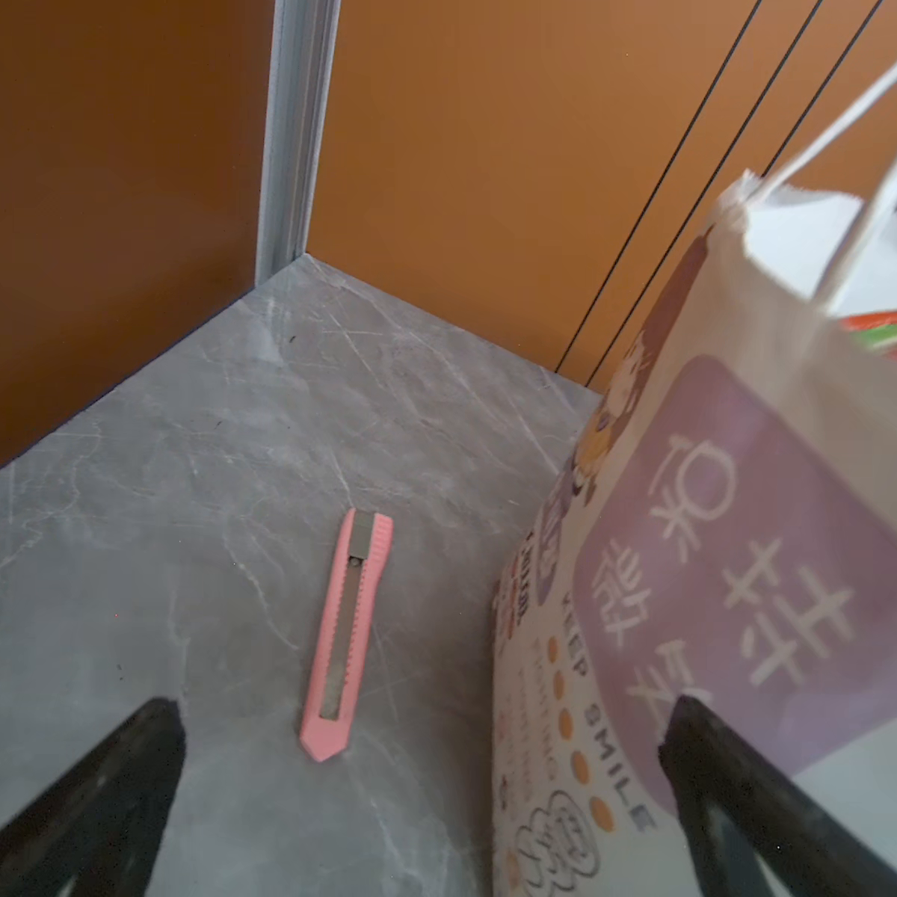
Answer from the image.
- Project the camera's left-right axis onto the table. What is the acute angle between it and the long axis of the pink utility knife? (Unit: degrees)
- 85°.
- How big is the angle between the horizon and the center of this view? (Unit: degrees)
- 40°.
